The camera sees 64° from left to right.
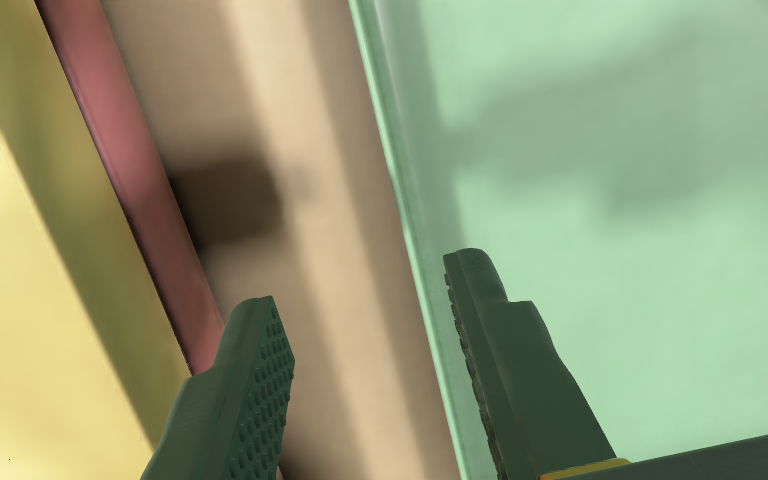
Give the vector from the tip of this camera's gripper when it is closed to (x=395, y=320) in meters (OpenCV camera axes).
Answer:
(0.010, 0.022, 0.147)

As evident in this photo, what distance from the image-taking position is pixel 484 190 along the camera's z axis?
0.889 ft

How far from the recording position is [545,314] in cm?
29.7

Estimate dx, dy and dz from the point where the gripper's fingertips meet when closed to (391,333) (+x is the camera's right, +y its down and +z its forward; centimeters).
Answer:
(0.8, 2.9, 15.0)

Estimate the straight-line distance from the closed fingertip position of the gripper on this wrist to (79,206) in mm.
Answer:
98

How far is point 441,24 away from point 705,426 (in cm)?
25.0

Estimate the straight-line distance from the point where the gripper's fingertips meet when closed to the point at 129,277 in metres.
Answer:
0.099

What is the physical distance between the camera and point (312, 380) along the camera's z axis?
1.020ft

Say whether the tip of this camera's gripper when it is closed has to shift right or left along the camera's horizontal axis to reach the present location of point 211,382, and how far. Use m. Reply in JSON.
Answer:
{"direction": "left", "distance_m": 0.028}

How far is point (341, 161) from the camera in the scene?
267mm

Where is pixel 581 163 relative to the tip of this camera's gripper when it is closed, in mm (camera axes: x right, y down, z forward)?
(90, -50, 116)

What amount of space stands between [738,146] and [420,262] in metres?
0.146

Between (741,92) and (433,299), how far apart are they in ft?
0.516

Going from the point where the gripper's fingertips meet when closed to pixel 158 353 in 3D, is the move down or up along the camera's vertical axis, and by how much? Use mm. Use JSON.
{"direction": "down", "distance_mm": 23}

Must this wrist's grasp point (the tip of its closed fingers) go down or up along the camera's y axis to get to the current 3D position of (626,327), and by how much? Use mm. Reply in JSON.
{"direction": "down", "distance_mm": 26}

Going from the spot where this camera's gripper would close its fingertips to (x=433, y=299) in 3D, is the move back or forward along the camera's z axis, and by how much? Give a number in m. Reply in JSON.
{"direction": "forward", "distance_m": 0.138}

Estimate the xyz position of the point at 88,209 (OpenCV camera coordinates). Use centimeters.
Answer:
(-9.1, -0.9, 19.1)

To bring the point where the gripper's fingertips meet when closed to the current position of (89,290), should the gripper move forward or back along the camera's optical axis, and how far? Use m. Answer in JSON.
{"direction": "forward", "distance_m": 0.030}

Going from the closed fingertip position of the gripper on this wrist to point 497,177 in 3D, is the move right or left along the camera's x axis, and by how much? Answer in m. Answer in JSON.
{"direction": "right", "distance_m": 0.054}

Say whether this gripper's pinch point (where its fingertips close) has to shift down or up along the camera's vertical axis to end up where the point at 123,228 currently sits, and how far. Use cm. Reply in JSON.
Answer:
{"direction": "up", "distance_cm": 2.1}
